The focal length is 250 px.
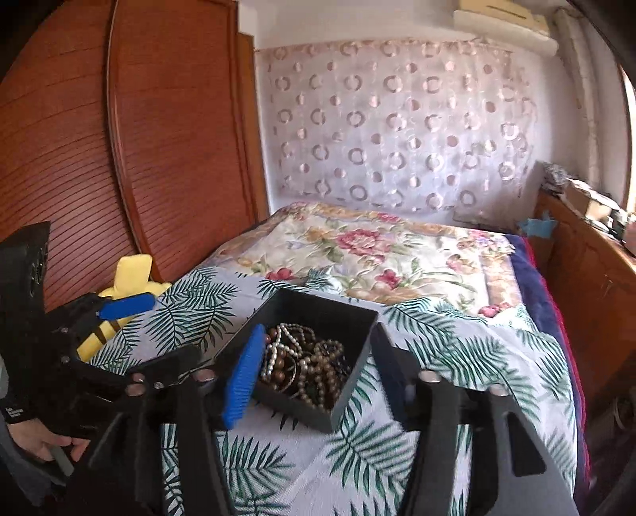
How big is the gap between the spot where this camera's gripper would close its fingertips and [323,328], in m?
0.163

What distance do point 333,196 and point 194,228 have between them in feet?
4.608

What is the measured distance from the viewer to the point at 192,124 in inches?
32.65

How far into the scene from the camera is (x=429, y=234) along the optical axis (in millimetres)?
1144

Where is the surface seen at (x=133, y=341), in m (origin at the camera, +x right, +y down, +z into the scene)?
(-0.292, 0.118, 0.295)

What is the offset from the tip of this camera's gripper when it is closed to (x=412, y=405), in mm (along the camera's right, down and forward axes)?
(30, 9, -63)

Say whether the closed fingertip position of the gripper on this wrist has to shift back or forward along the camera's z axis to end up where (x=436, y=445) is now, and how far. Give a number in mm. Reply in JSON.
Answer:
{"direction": "back", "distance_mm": 85}

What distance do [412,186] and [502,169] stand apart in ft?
2.604

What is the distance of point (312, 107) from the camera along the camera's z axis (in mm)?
1746

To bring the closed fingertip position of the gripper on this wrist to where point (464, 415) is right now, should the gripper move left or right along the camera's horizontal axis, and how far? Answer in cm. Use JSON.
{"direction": "right", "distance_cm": 4.9}

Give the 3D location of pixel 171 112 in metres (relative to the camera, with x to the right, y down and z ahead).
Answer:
(-0.586, -0.623, 0.705)

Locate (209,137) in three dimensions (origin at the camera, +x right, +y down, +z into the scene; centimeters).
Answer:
(-50.3, -60.7, 94.6)

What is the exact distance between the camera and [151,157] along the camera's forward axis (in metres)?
0.700

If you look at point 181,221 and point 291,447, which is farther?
point 181,221

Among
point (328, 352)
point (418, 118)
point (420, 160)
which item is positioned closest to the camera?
point (328, 352)

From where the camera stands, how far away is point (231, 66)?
877mm

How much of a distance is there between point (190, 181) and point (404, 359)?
3.616 feet

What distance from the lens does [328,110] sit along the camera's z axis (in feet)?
5.623

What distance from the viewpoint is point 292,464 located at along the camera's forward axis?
0.167 metres

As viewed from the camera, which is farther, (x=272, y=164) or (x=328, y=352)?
(x=272, y=164)

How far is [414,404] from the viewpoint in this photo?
67mm

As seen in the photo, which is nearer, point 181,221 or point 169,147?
point 169,147

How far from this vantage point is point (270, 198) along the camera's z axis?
237.0cm

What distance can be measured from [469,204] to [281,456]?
2.059 m

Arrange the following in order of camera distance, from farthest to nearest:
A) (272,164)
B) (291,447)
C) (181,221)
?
(272,164)
(181,221)
(291,447)

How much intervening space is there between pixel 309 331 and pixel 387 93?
1921mm

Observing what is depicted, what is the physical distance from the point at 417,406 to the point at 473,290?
2.847ft
